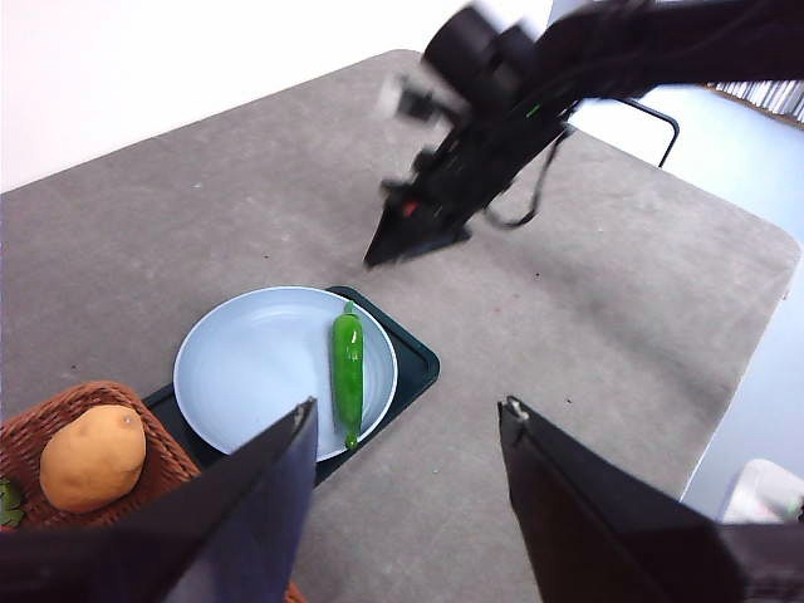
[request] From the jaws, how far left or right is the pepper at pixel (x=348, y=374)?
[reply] 60 mm left, roughly.
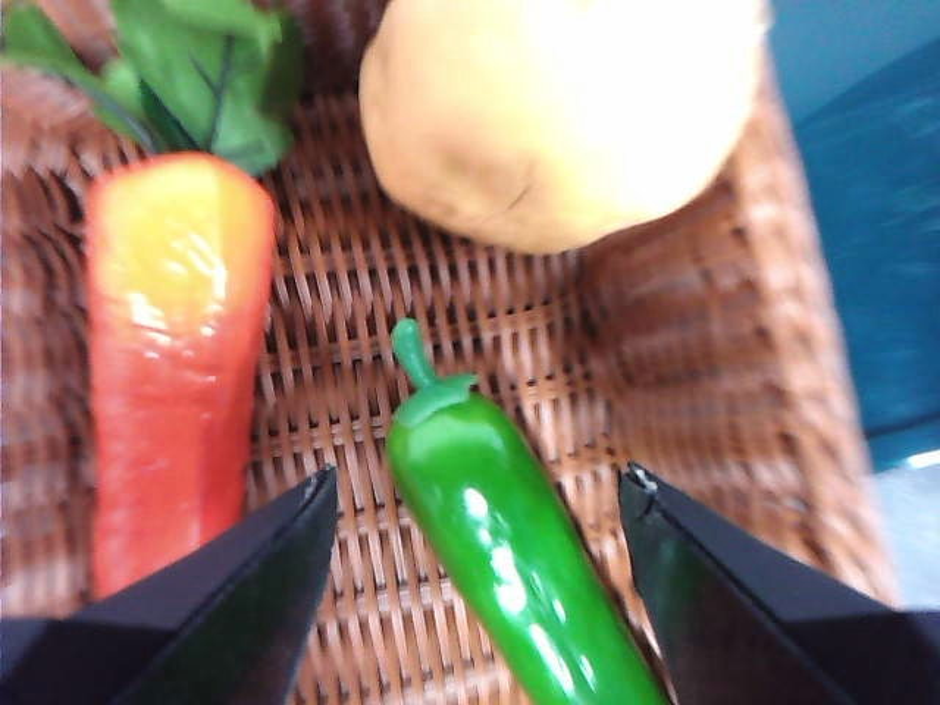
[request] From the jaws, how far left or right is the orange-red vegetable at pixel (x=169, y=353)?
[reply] 67 mm left, roughly.
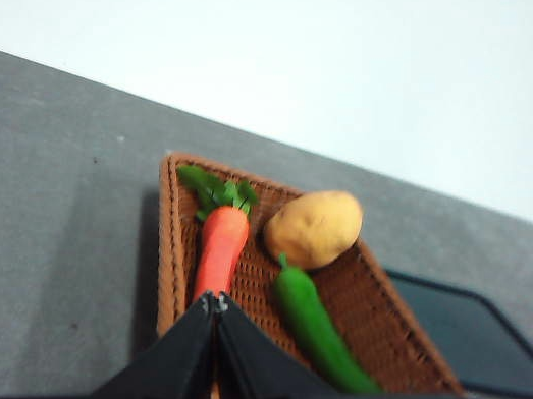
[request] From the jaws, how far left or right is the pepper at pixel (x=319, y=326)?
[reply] 74 mm right, roughly.
